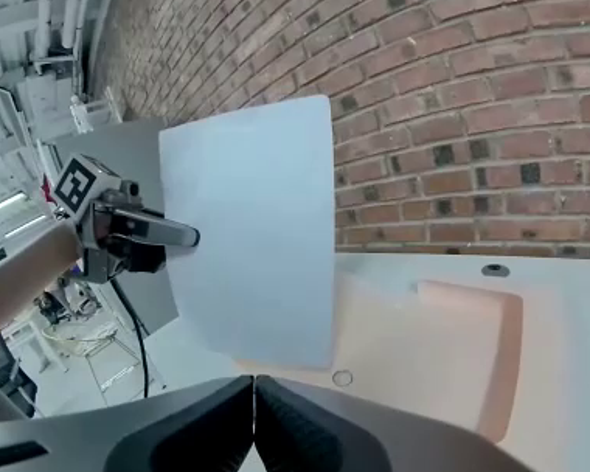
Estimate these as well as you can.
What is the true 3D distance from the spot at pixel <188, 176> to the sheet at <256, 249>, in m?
0.123
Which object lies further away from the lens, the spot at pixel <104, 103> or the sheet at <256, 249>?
spot at pixel <104, 103>
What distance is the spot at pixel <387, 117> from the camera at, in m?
0.523
